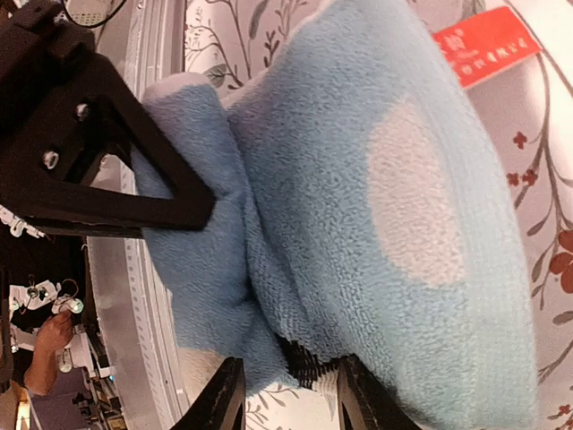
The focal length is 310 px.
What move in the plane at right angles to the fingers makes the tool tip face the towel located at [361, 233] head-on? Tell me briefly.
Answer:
That's 1.9 centimetres to the right and 4.7 centimetres up.
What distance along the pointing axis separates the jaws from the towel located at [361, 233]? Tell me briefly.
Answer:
0.9 centimetres or so.
